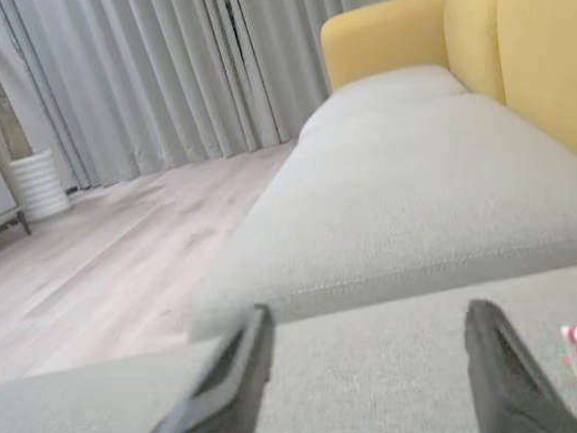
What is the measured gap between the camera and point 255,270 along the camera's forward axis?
25.79 inches

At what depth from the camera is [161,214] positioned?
2.680m

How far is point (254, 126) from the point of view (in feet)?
12.357

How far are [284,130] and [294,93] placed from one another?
0.244 meters

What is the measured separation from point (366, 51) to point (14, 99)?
227.3cm

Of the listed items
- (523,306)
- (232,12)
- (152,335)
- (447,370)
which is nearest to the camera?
(447,370)

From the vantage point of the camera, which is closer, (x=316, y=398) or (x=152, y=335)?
(x=316, y=398)

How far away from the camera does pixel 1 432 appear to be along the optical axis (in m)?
0.401

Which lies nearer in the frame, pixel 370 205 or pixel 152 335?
pixel 370 205

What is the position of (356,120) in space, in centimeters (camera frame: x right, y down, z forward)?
(17.5, -24.1, 140.8)

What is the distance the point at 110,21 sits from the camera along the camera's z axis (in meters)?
3.699

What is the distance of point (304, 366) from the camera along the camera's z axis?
1.184ft

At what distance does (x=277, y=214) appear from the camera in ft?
2.664

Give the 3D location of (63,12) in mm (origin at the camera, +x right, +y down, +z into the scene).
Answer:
(-1373, -1249, 3736)

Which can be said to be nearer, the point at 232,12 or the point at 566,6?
the point at 566,6

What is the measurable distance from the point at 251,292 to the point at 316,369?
0.279 metres

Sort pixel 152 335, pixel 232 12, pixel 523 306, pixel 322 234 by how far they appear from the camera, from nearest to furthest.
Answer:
pixel 523 306
pixel 322 234
pixel 152 335
pixel 232 12

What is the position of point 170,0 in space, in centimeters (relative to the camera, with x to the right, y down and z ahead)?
(-70.1, -130.4, 361.0)

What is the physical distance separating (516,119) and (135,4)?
10.287 feet

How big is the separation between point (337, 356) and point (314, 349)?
0.026m

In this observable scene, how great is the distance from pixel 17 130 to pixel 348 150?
2.779 metres

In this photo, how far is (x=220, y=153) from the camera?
3.845 metres

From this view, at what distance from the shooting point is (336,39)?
9.027 ft
